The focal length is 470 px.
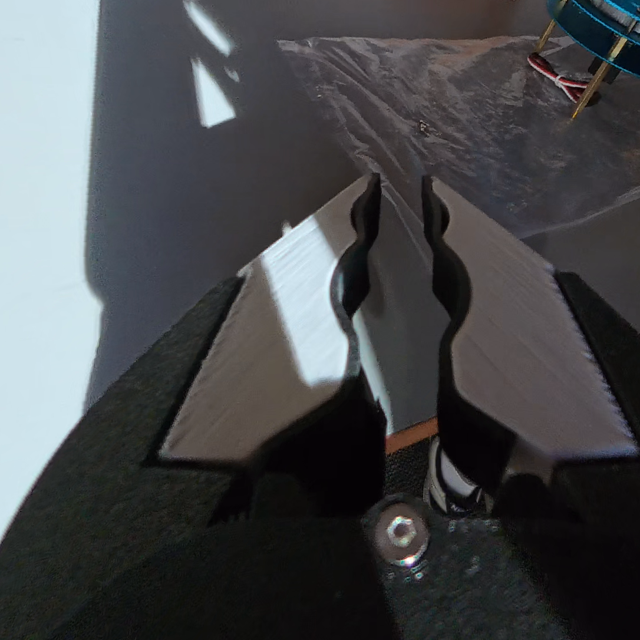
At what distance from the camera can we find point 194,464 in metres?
0.071

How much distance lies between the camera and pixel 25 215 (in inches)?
7.38

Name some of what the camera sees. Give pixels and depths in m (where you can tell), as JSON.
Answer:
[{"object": "clear plastic bag", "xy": [485, 125]}, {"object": "grey table", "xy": [26, 88], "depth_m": 0.218}]

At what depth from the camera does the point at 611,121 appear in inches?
11.08

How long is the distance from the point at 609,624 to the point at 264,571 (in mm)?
34

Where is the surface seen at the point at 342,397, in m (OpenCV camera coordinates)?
(0.004, 0.010, 0.075)

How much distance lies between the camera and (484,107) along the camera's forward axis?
26.6 centimetres

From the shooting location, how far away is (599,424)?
6.5 centimetres

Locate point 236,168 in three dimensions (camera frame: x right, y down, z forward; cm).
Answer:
(-3.5, -6.9, 21.3)

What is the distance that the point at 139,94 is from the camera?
0.742 ft

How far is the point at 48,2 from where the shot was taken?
9.85 inches

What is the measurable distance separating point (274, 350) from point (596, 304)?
0.190 ft

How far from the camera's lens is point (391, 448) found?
0.566ft
